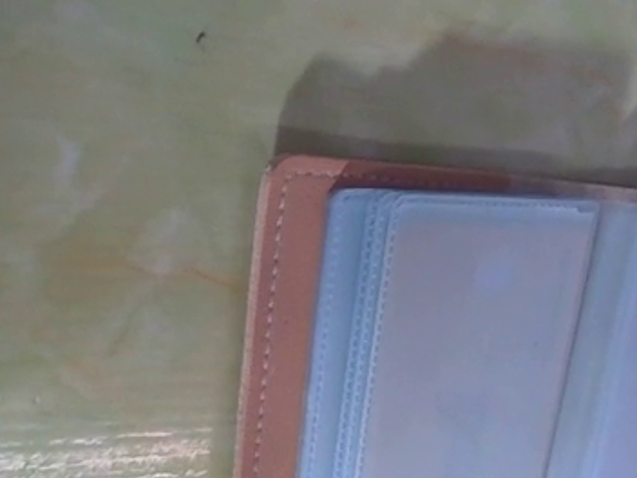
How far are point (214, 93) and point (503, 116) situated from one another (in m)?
0.065

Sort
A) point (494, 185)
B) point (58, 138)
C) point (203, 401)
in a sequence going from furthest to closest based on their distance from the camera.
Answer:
1. point (494, 185)
2. point (203, 401)
3. point (58, 138)

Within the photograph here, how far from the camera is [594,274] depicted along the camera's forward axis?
159 mm

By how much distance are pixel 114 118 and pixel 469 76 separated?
72mm

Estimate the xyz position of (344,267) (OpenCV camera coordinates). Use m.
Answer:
(0.005, 0.005, 0.129)

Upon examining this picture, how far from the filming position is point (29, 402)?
0.115 metres

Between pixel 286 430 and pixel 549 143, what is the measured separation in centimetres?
8.6

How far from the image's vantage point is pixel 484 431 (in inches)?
5.94

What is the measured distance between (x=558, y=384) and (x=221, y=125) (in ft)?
0.313

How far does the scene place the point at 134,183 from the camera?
11.7 cm

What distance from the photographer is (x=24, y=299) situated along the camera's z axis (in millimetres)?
111

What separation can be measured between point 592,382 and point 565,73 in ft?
0.236

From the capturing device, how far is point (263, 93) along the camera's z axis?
12.5 cm

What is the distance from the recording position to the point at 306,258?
0.128 m

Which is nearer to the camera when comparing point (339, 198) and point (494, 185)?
point (339, 198)

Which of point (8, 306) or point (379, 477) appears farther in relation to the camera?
point (379, 477)

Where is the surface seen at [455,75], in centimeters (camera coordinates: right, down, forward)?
(2.7, -3.2, 14.5)

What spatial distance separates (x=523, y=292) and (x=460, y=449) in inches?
1.42

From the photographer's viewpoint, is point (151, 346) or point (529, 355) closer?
point (151, 346)

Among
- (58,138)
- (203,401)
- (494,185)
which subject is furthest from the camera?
(494,185)

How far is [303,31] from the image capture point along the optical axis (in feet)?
0.415

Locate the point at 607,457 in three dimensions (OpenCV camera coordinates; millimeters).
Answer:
(75, 56, 178)

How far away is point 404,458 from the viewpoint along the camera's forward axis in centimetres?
14.2
